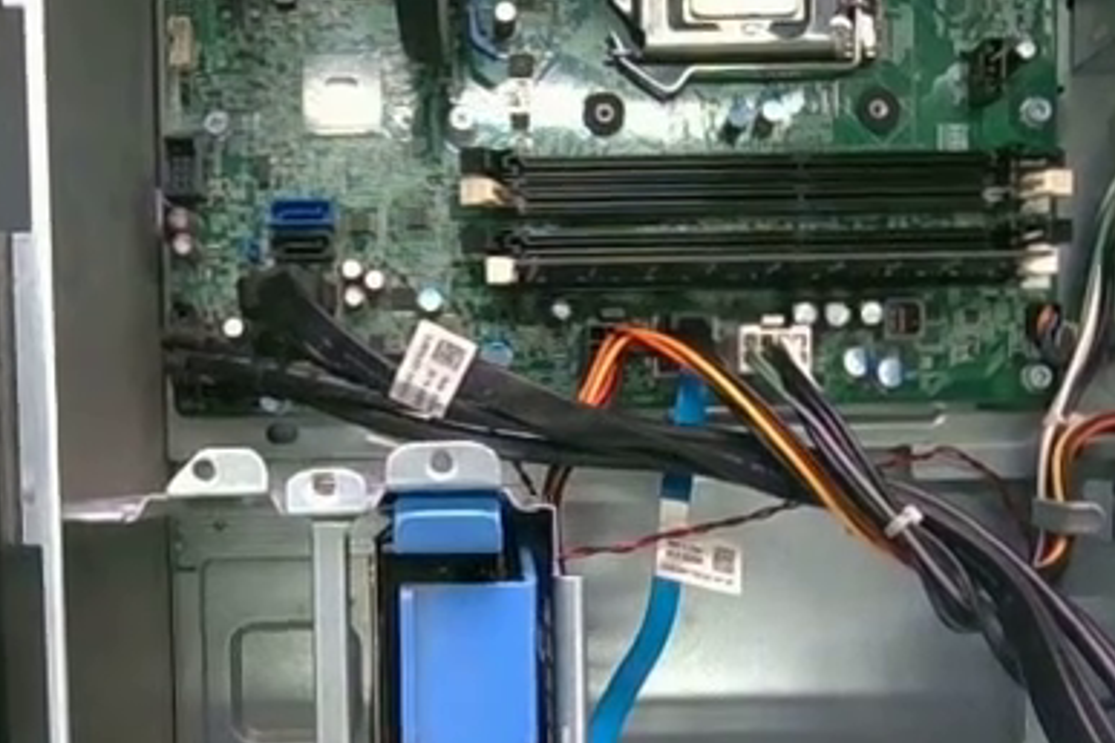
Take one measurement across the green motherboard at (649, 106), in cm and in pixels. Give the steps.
True size: about 24.3 cm
Edge pixels: (165, 106), (1055, 106)
Apparent size = 1055 - 165 = 890 px
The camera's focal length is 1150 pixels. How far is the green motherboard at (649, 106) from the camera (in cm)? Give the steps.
Distance = focal length * true size / apparent size = 1150 * 24.3 / 890 = 31.4 cm
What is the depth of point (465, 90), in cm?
31.1
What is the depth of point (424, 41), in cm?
27.2
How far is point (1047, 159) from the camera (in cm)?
30.0
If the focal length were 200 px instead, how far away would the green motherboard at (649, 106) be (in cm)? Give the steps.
Distance = focal length * true size / apparent size = 200 * 24.3 / 890 = 5.5 cm
